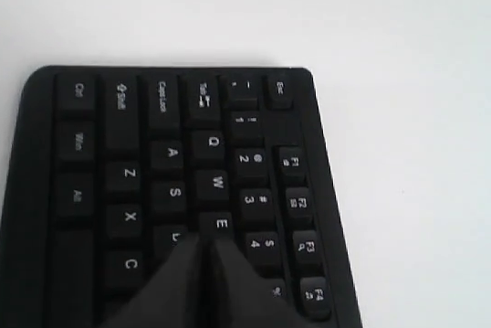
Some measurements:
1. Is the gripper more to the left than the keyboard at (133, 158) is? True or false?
false
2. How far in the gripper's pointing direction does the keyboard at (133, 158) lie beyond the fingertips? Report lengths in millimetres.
84
